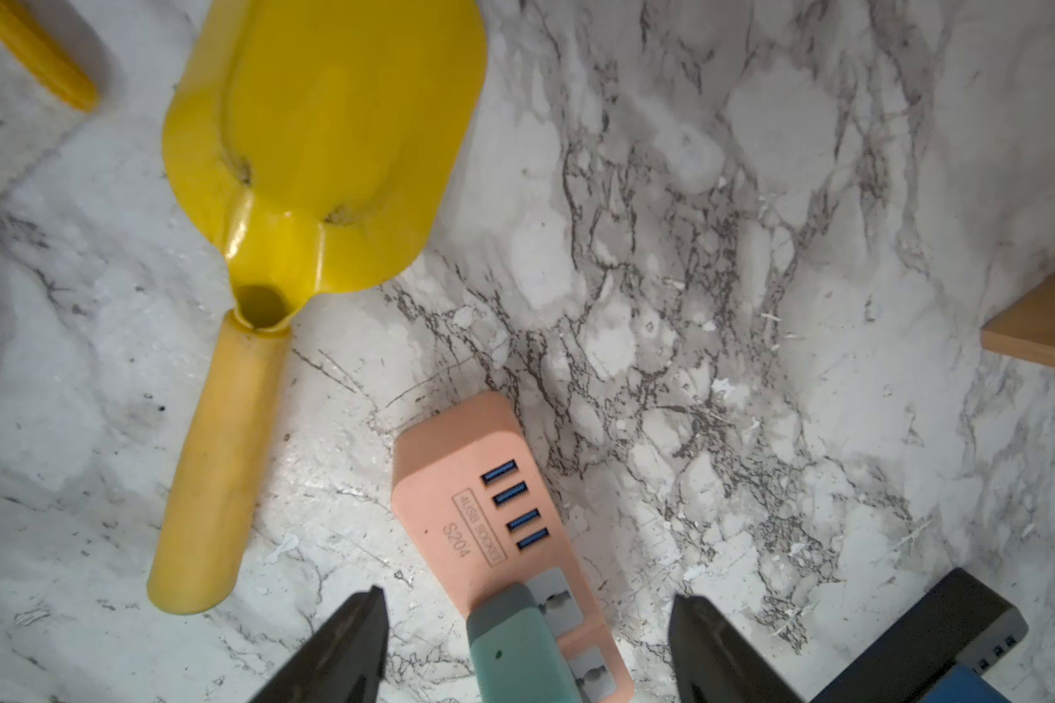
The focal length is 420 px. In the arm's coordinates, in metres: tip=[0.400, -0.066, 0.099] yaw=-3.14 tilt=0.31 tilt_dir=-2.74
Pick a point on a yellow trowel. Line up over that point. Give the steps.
Yellow trowel: at (320, 140)
Going straight down, the gripper lands at: (478, 476)
Gap right in the picture ≈ -0.036 m
Gap up in the picture ≈ 0.095 m
Picture right, in the arm's axes = (cos(yaw), sin(yaw)) = (cos(-3.14), sin(-3.14)) = (-1.000, -0.002)
Picture up, in the arm's axes = (-sin(yaw), cos(yaw)) = (0.002, -1.000)
Move = gap right × picture right + gap up × picture up = -0.036 × (-1.000, -0.002) + 0.095 × (0.002, -1.000) = (0.036, -0.095) m
Target = tip + move = (0.400, -0.066) + (0.036, -0.095) = (0.436, -0.161) m
Length of the move = √(0.036² + (-0.095)²) = 0.102 m
Lined up before moving (within 0.02 m)? 0.102 ≥ 0.02, so no
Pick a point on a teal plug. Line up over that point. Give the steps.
Teal plug: at (523, 670)
Going straight down, the gripper lands at: (478, 476)
Gap right in the picture ≈ 0.006 m
Gap up in the picture ≈ -0.048 m
Picture right, in the arm's axes = (cos(yaw), sin(yaw)) = (cos(-3.14), sin(-3.14)) = (-1.000, -0.002)
Picture up, in the arm's axes = (-sin(yaw), cos(yaw)) = (0.002, -1.000)
Move = gap right × picture right + gap up × picture up = 0.006 × (-1.000, -0.002) + (-0.048) × (0.002, -1.000) = (-0.006, 0.048) m
Target = tip + move = (0.400, -0.066) + (-0.006, 0.048) = (0.394, -0.018) m
Length of the move = √((-0.006)² + 0.048²) = 0.048 m
Lined up before moving (within 0.02 m)? 0.048 ≥ 0.02, so no
